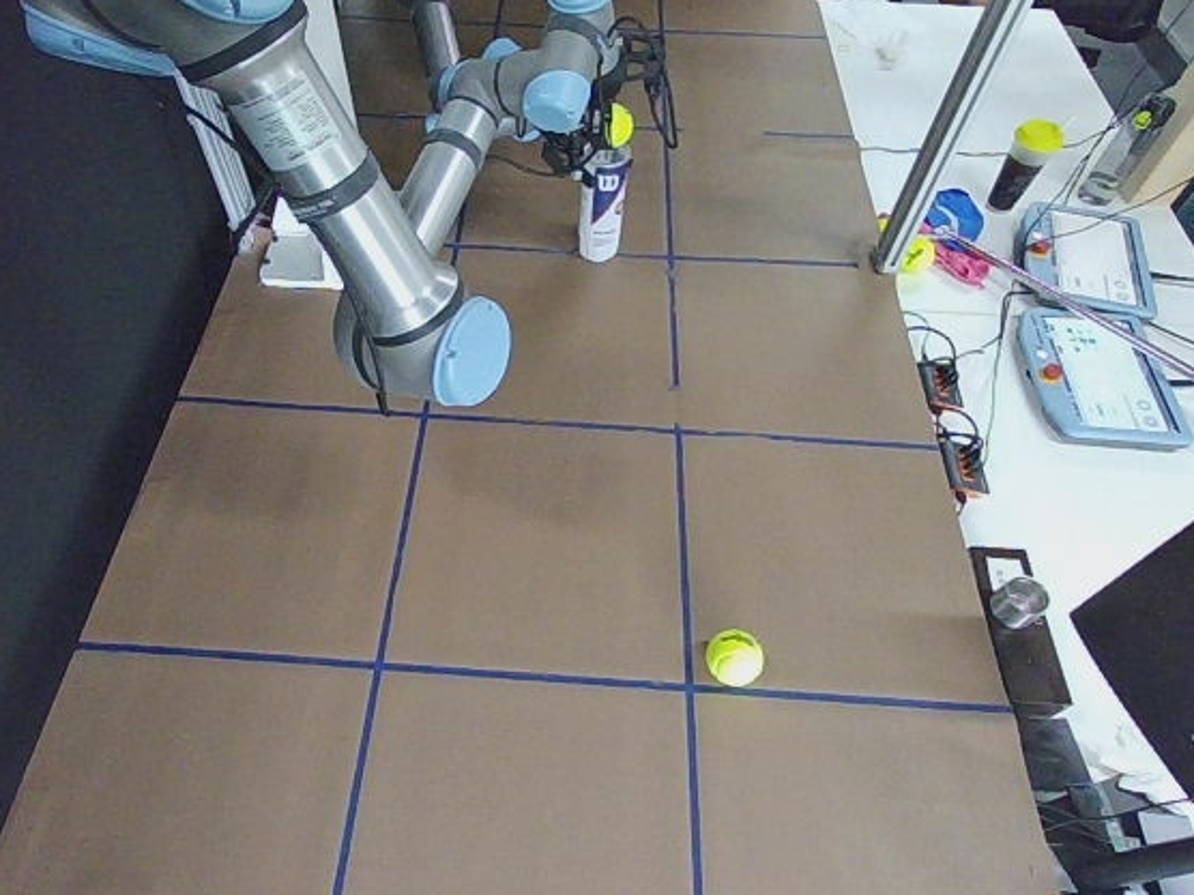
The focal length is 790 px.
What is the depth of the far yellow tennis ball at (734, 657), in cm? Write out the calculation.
Actual size: about 6.8 cm
Edges: (714, 637), (754, 677)
Size in pixels = sqrt((754 - 714)^2 + (677 - 637)^2) = 57 px
Depth = focal length * actual size / size in pixels = 790 * 6.8 / 57 = 94.2 cm
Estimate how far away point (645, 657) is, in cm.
103.1
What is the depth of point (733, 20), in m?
1.964
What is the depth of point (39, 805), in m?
0.928
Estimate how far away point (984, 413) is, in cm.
138.1
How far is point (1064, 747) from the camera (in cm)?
103.5
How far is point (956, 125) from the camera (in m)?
1.183
